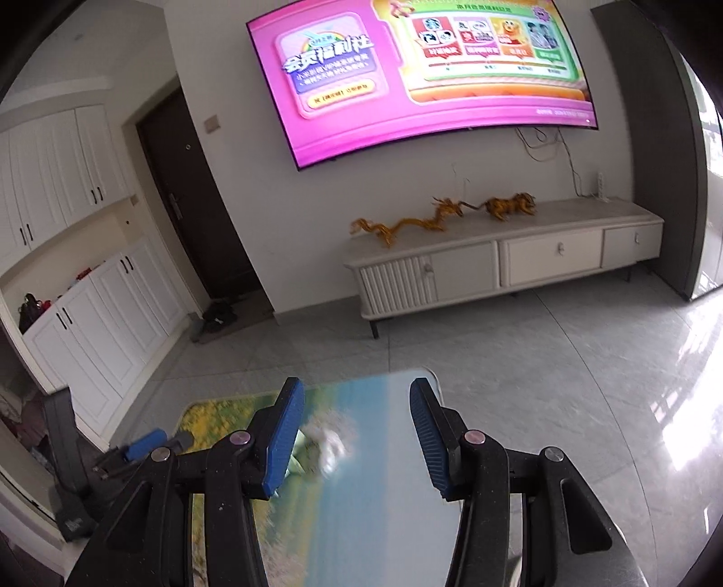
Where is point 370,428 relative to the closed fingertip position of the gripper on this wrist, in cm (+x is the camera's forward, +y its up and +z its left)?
(27.4, -13.9, -2.0)

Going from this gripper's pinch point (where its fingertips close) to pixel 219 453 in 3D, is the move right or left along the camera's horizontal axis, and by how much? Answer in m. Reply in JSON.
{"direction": "left", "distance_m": 0.042}

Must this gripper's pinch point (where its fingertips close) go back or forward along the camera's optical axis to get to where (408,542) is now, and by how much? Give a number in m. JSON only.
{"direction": "forward", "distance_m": 0.115}

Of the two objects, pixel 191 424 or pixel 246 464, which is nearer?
pixel 246 464

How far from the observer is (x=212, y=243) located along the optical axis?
2.08 meters

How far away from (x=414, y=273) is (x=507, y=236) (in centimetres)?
42.2

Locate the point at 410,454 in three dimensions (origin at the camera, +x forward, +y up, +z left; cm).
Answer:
(34.7, -19.4, -7.4)

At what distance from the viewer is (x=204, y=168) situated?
1716mm

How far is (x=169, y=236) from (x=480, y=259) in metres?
2.34

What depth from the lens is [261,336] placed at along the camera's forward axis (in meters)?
1.67

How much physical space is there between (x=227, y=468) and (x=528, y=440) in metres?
0.91

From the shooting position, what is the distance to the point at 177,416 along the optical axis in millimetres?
1262

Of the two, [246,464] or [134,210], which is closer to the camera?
[246,464]

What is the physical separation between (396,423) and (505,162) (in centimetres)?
127.7

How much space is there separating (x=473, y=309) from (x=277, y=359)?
1041 mm

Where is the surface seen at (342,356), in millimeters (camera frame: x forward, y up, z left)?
(1293, -193, 66)

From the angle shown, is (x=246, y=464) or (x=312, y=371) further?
(x=312, y=371)

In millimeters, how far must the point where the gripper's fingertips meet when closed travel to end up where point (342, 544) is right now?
285

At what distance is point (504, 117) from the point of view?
85.8 centimetres

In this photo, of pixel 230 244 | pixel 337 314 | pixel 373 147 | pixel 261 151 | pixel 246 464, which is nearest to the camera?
pixel 246 464

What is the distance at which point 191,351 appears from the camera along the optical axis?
5.976ft

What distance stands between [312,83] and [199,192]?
1.45 meters

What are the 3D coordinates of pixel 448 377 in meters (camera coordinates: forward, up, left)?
(1.004, -0.239, -0.349)

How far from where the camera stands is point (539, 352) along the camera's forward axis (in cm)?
93.0

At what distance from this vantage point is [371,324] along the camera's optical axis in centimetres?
129.1

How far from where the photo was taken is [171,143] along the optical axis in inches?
62.52

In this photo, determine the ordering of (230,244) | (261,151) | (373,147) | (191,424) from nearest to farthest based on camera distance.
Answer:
(191,424), (373,147), (261,151), (230,244)
